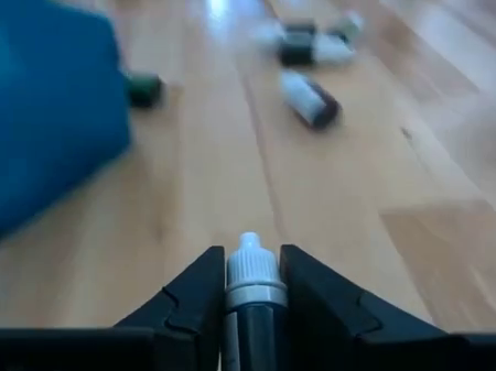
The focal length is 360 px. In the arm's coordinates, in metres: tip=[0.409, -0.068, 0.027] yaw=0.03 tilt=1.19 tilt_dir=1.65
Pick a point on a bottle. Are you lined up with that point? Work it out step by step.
Bottle: at (256, 346)
Where the gripper would land if it went straight down: (255, 263)
Gap right in the picture: about -0.002 m
Gap up in the picture: about -0.032 m
Picture right, in the arm's axes = (cos(yaw), sin(yaw)) = (cos(0.03), sin(0.03)) = (1.000, 0.030)
Picture up, in the arm's axes = (-sin(yaw), cos(yaw)) = (-0.030, 1.000)
Move = gap right * picture right + gap up * picture up = -0.002 * (1.000, 0.030) + (-0.032) * (-0.030, 1.000) = (-0.001, -0.032) m
Goal = tip + move = (0.409, -0.068) + (-0.001, -0.032) = (0.408, -0.100) m
Distance to move = sqrt((-0.001)^2 + (-0.032)^2) = 0.032 m
Lined up (within 0.02 m)? 0.032 >= 0.02, so no
